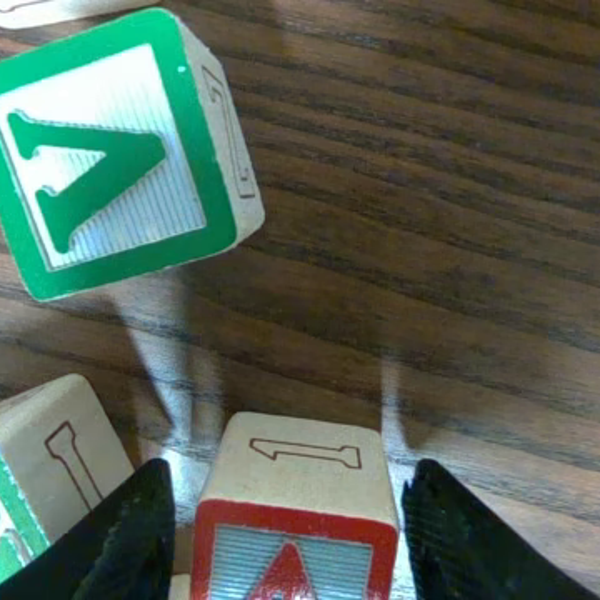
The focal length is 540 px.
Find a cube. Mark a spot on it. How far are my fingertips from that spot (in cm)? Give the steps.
Where the fingertips would meet: pixel (280, 492), depth ≈ 9.5 cm
Cube: pixel (102, 125), depth ≈ 6.6 cm
Forward = object depth − fingertip depth = 6.6 − 9.5 = -2.9 cm
Right of the fingertips ≈ -2.1 cm
Down from the fingertips ≈ -5.5 cm
Distance = √(forward² + right² + down²) = √((-2.9)² + (-2.1)² + (-5.5)²) = 6.6 cm
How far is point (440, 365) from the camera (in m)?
0.10
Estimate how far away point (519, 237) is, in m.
0.10
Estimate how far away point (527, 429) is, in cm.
10.2
